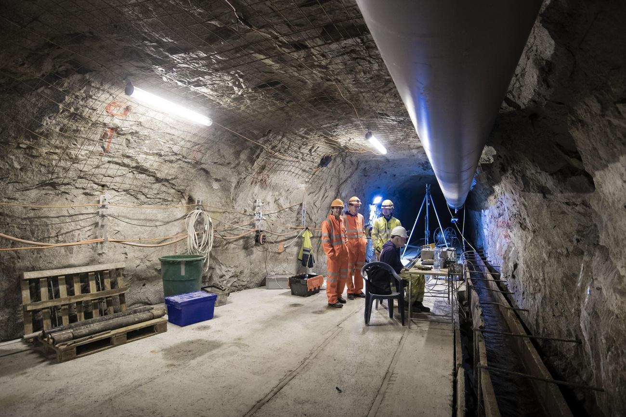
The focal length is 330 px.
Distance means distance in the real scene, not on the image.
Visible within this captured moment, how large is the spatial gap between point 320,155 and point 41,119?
576 centimetres

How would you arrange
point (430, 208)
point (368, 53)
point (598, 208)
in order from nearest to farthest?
point (598, 208) < point (368, 53) < point (430, 208)

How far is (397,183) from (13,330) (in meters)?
12.6

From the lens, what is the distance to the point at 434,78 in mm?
1398

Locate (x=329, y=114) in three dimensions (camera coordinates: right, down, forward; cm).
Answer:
(30, -172, 600)

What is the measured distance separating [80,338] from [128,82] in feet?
10.1

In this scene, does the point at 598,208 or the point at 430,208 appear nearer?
the point at 598,208

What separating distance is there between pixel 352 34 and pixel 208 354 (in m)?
3.83

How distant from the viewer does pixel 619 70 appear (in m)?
1.68

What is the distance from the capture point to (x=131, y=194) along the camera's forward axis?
5418 mm

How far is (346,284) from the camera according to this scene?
7.02 metres

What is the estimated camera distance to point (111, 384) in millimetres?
3049

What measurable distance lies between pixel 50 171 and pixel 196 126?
208cm

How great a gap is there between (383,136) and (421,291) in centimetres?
370

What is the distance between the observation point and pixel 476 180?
8.80 m

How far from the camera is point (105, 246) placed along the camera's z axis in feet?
16.7

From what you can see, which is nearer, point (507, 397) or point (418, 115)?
point (418, 115)

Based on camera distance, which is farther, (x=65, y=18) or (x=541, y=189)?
(x=541, y=189)

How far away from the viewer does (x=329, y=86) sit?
15.6 feet

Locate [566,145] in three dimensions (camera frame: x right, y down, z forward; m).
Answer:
(2.18, -0.54, 2.82)

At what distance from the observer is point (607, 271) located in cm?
248

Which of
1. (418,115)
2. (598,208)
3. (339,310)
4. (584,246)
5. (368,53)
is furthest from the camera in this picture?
(339,310)

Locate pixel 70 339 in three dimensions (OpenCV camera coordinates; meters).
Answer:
(-2.69, 1.46, 3.63)
